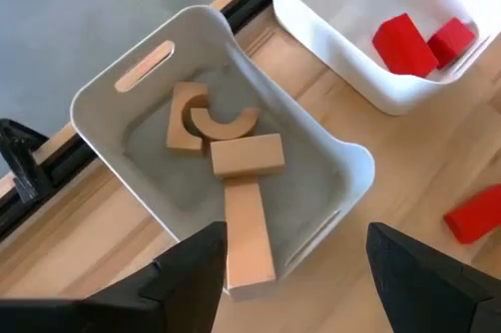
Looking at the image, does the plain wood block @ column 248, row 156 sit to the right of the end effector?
nope
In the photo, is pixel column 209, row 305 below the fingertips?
yep
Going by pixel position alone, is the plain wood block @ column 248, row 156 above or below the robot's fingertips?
above
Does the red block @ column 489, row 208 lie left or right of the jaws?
right
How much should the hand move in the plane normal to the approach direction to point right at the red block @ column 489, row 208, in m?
0.188 meters right; 0.068 meters down
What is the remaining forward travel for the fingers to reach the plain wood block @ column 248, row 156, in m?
around 0.175 meters
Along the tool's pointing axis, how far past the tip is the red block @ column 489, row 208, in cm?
around 17.3 centimeters
